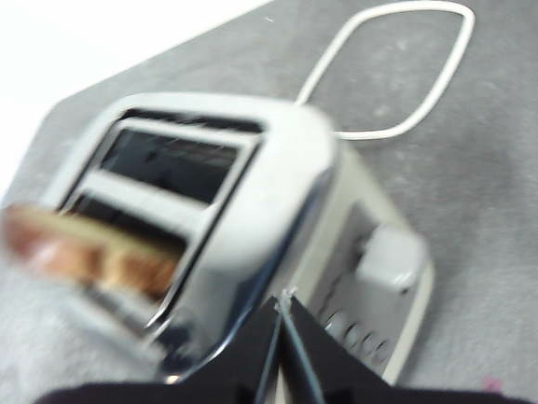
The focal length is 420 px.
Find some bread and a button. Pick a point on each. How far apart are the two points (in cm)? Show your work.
Bread: pixel (70, 246), depth ≈ 19.4 cm
Button: pixel (337, 326), depth ≈ 21.4 cm
Difference in the image plane ≈ 13.2 cm
Depth difference = 21.4 - 19.4 = 2.0 cm
Straight-line distance = sqrt(difference in the image plane^2 + depth difference^2) = sqrt(13.2^2 + 2.0^2) = 13.4 cm
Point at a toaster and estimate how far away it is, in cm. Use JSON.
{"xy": [270, 209], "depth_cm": 19.4}
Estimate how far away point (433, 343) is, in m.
0.305
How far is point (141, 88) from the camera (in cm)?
76.5
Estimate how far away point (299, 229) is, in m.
0.185
